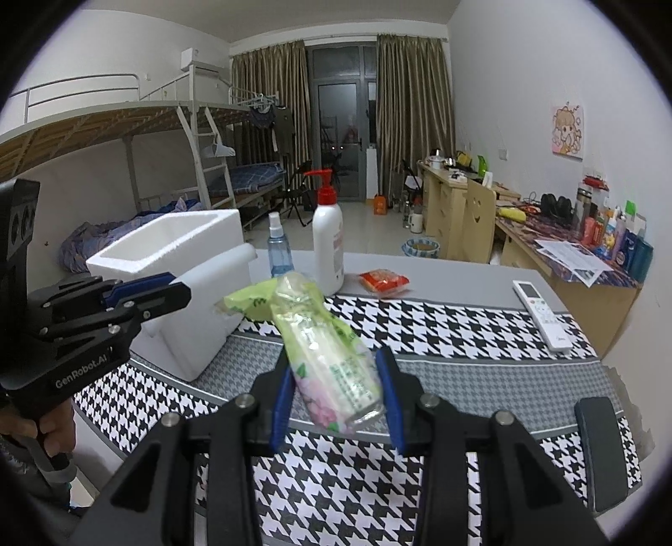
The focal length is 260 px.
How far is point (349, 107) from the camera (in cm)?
320.4
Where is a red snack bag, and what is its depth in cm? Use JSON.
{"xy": [383, 283], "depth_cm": 41.4}
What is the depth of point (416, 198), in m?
2.89
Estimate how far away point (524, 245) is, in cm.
64.4
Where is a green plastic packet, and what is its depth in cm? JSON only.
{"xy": [332, 364], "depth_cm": 9.5}
